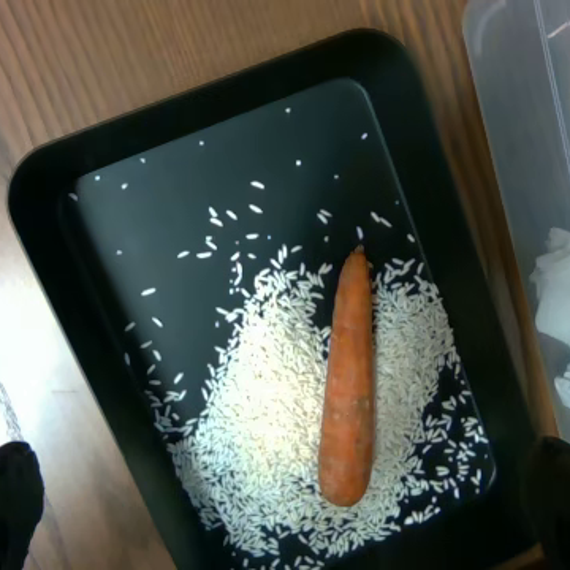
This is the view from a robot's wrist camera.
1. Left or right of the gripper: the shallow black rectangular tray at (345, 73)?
right
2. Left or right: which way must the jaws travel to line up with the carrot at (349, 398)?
right
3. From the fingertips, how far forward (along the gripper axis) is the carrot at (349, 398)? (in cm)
13.5 cm
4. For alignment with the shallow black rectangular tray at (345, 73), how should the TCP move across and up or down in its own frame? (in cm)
right 3.5 cm; up 5.5 cm
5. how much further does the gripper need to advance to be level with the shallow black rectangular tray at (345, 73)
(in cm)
20.8 cm
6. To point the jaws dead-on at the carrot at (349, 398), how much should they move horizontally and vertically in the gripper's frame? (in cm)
right 3.6 cm; down 9.0 cm
